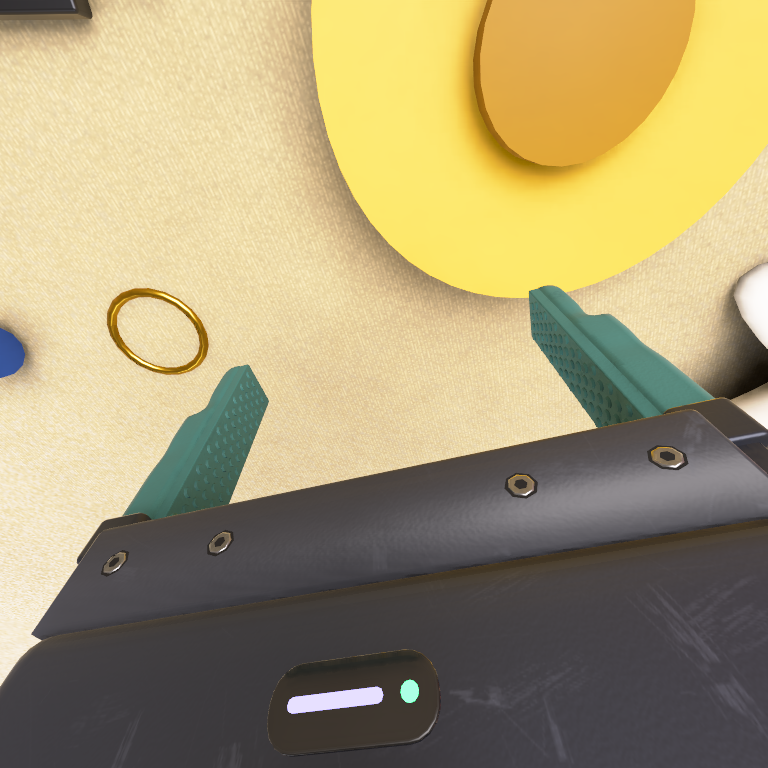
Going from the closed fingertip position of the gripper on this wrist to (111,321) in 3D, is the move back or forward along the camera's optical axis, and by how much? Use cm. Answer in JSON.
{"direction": "forward", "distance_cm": 14.5}

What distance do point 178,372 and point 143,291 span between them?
0.233 feet

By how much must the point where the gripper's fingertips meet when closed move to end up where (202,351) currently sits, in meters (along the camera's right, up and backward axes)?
(-0.150, 0.013, -0.160)

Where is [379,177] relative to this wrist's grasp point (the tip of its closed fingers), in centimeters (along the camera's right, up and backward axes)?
(-0.4, 9.8, -5.4)

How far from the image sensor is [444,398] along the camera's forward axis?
1.136ft

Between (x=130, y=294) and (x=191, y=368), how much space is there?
7.1 cm

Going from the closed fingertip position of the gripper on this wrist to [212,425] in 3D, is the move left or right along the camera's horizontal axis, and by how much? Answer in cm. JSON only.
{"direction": "left", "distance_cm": 5.7}

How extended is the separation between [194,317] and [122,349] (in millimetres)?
71

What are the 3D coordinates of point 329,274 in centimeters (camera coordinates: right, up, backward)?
(-4.0, 8.1, -28.1)

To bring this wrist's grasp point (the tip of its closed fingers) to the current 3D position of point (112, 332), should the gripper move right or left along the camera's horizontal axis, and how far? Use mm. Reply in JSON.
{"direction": "left", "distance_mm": 216}

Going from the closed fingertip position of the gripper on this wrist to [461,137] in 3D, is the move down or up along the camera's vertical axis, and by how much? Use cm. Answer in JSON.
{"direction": "up", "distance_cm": 11.4}

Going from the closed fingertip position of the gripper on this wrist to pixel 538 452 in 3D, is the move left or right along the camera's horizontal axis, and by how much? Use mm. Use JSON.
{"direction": "right", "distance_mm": 24}

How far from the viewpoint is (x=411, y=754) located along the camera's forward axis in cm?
3.6

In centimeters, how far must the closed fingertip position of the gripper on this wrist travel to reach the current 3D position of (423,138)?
12.3

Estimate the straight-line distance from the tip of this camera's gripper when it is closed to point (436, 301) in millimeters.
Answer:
155

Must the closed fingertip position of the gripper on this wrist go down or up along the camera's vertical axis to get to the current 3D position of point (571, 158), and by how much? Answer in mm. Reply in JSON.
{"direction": "up", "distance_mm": 98}

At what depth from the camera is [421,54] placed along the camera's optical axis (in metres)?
0.18

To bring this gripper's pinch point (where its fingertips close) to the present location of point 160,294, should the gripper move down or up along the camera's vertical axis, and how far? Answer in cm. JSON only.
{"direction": "up", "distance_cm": 5.3}

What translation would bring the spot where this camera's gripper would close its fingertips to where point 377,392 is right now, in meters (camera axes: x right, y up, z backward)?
(-0.007, -0.021, -0.189)

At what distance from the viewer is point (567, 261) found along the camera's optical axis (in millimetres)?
233
